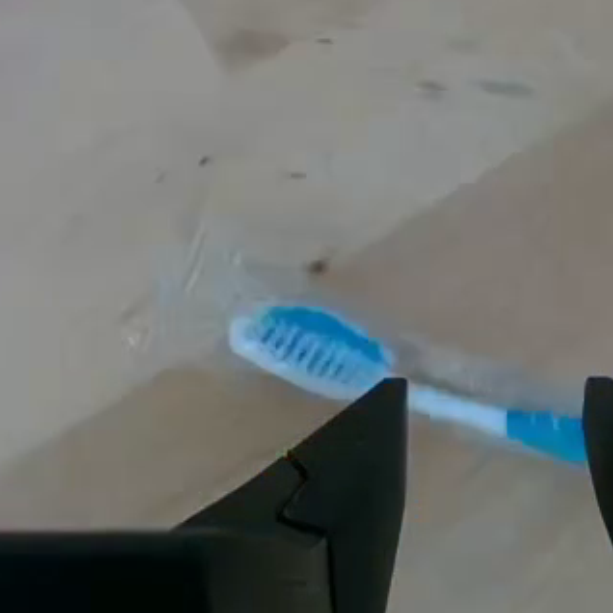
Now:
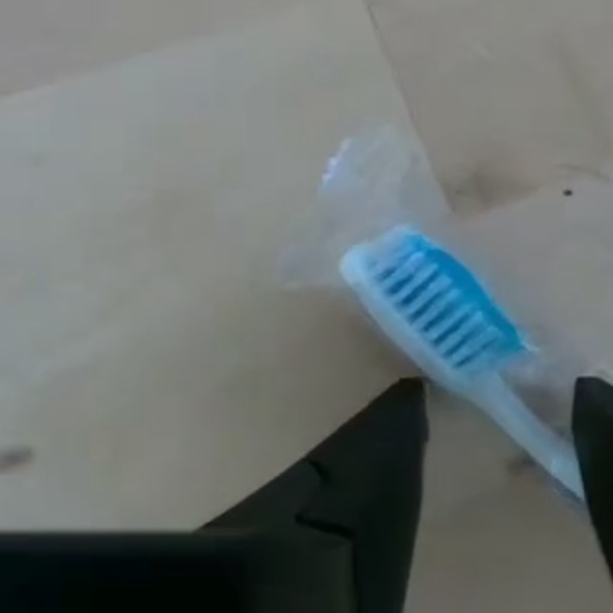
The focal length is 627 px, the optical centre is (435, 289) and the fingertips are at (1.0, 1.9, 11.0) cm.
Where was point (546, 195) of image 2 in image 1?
[307, 45]
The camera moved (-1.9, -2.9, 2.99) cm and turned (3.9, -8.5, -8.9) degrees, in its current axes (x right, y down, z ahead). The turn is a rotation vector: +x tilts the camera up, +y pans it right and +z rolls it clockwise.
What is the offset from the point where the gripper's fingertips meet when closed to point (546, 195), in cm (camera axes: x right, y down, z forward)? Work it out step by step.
Match in image 1: (307, 45)
Lens distortion: small
Corrected for the turn = (307, 45) rotated by (-3.9, 8.5, 8.9) degrees = (438, 87)
Parallax in x = 438 - 546 = -108 px
Pixels from centre = 438 - 435 = 3 px
Depth = (focal length · move right - pixels from centre · move ahead) / parallax = (627 · (-1.9) - 3 · 2.99) / (-108) = (-1191.3 - 8.97) / (-108) = -1200.27 / (-108) = 11.1 cm
Right of the camera = (x - centre x) · depth / focal length = (546 - 435) · 11.1 / 627 = 2.0 cm
Down from the camera = (y - centre y) · depth / focal length = (195 - 289) · 11.1 / 627 = -1.7 cm
From the fingertips = (right, down, depth) - fingertips = (2.0, -1.7, 11.1) - (1.0, 1.9, 11.0) = (1.0, -3.6, 0.1) cm
Between the fingers? no
